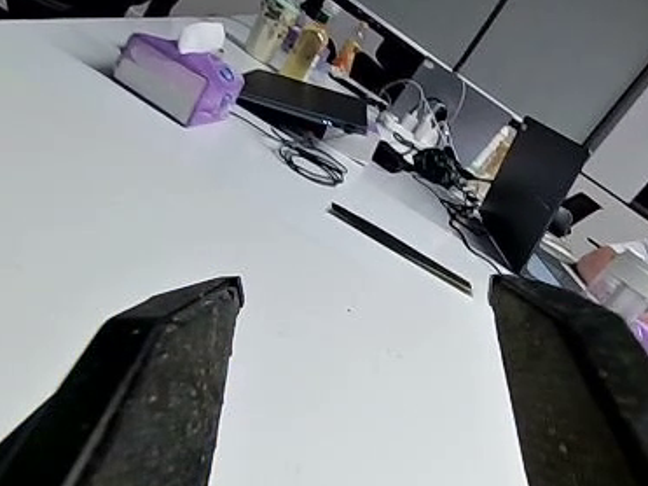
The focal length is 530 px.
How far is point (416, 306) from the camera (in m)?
0.529
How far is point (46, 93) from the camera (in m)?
0.438
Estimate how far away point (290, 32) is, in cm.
109.1
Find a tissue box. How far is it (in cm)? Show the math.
Pixel: (191, 86)
Edges: (161, 109), (189, 55)
Size in pixels = sqrt((189 - 161)^2 + (109 - 55)^2) = 61 px
Real size: about 6.2 cm
Distance from the camera = focal length * real size / size in pixels = 530 * 6.2 / 61 = 53.9 cm
